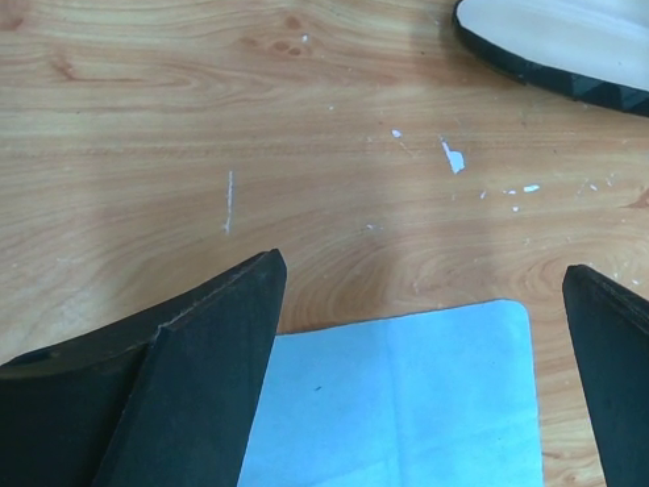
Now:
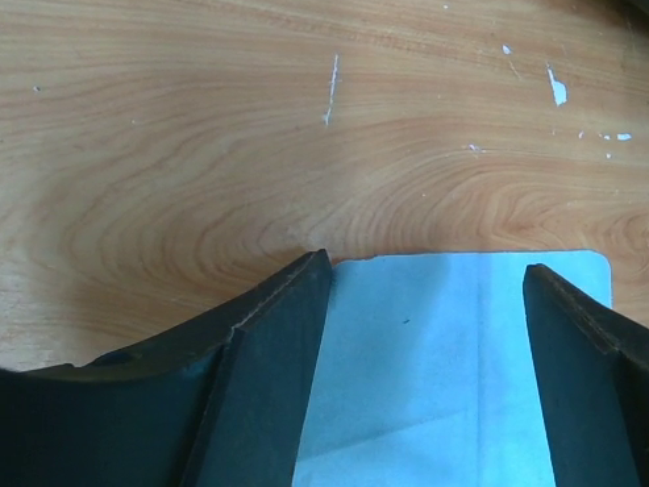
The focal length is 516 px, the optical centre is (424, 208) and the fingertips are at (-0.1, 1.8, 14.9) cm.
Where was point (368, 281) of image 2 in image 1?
[278, 357]
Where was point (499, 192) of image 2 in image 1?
[401, 262]
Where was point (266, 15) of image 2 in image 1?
[163, 150]
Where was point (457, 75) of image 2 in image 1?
[349, 166]
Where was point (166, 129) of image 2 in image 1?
[86, 261]
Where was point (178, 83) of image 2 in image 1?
[92, 222]
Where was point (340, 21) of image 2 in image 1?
[231, 142]
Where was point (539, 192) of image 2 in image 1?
[443, 255]
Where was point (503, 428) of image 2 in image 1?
[427, 471]
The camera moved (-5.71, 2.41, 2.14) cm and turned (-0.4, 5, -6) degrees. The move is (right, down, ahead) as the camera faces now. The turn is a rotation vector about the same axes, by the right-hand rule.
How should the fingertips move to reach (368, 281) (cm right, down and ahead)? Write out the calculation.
Match in image 1: (278, 357)
Lens distortion: small
Corrected for the turn = (278, 357) rotated by (0.4, -5, 6) degrees = (213, 339)
Parallax in x = 213 - 368 = -155 px
Pixels from centre = 213 - 424 = -211 px
Depth = (focal length × move right - pixels from centre × move ahead) / parallax = (516 × (-5.71) - (-211) × 2.14) / (-155) = (-2946.36 - (-451.54)) / (-155) = -2494.82 / (-155) = 16.1 cm
Right of the camera = (x - centre x) × depth / focal length = (368 - 424) × 16.1 / 516 = -1.7 cm
Down from the camera = (y - centre y) × depth / focal length = (281 - 208) × 16.1 / 516 = 2.3 cm
From the fingertips = (right, down, depth) - fingertips = (-1.7, 2.3, 16.1) - (-0.1, 1.8, 14.9) = (-1.6, 0.5, 1.2) cm
If I closed now, would that point be between the fingertips? maybe
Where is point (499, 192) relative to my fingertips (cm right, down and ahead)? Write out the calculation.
Match in image 1: (401, 262)
Lens distortion: small
Corrected for the turn = (401, 262) rotated by (0.4, -5, 6) degrees = (350, 254)
Parallax in x = 350 - 499 = -149 px
Pixels from centre = 350 - 424 = -74 px
Depth = (focal length × move right - pixels from centre × move ahead) / parallax = (516 × (-5.71) - (-74) × 2.14) / (-149) = (-2946.36 - (-158.36)) / (-149) = -2788 / (-149) = 18.7 cm
Right of the camera = (x - centre x) × depth / focal length = (499 - 424) × 18.7 / 516 = 2.7 cm
Down from the camera = (y - centre y) × depth / focal length = (192 - 208) × 18.7 / 516 = -0.6 cm
From the fingertips = (right, down, depth) - fingertips = (2.7, -0.6, 18.7) - (-0.1, 1.8, 14.9) = (2.8, -2.4, 3.8) cm
If I closed now, would that point be between the fingertips? no
